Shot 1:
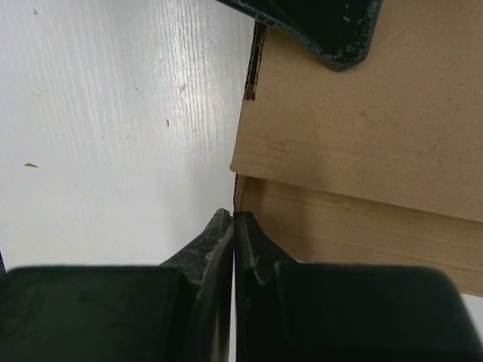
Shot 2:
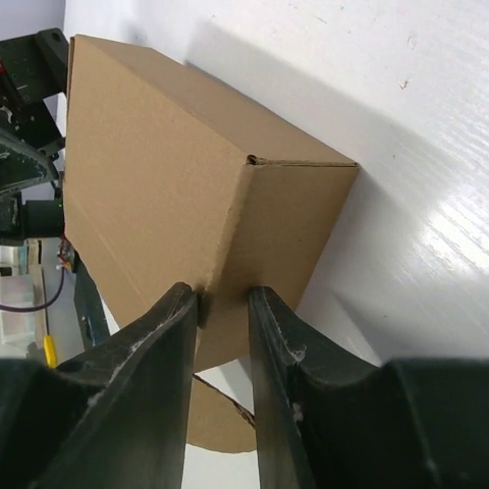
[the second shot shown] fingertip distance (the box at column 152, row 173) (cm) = 6
